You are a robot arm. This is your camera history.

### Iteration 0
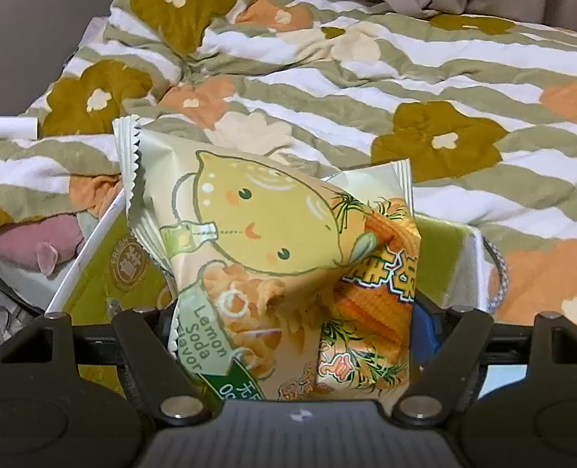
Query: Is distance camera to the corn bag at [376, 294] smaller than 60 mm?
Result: no
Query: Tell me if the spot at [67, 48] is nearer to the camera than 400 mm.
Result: no
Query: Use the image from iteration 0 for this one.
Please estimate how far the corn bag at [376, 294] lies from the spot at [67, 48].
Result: 1278 mm

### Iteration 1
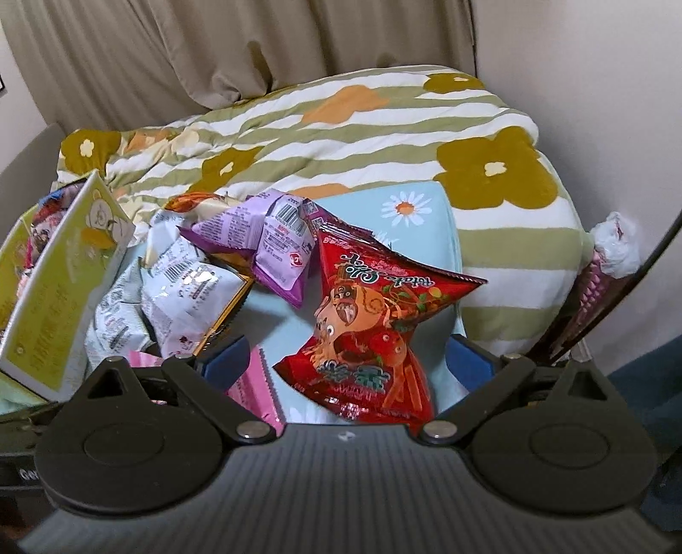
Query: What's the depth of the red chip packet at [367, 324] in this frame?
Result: 163 mm
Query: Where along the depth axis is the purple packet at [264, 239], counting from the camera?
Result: 233 mm
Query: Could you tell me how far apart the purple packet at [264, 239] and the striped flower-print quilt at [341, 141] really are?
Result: 618 mm
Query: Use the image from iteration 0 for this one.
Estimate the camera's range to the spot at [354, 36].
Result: 866 mm
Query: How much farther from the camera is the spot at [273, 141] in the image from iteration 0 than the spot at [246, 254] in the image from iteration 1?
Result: 483 mm
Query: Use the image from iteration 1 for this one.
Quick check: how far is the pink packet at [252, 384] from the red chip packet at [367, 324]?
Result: 119 mm
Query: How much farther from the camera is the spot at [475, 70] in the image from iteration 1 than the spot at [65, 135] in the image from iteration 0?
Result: 332 mm
